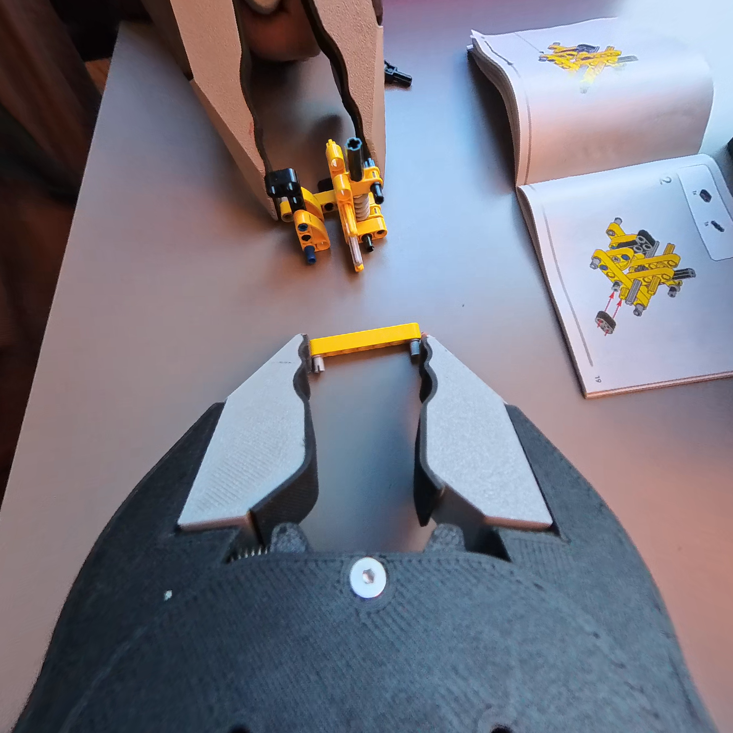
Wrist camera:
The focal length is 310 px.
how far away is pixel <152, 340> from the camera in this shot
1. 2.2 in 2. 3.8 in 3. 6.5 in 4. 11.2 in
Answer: 3
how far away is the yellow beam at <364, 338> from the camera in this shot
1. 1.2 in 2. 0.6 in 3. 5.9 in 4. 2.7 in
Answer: 3
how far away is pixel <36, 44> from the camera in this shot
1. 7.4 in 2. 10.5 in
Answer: 1
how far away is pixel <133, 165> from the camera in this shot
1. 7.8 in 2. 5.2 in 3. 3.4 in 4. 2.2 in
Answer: 1
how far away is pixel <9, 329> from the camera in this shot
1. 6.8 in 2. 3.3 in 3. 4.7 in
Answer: 1
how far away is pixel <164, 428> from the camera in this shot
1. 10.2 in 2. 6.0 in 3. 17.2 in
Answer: 2
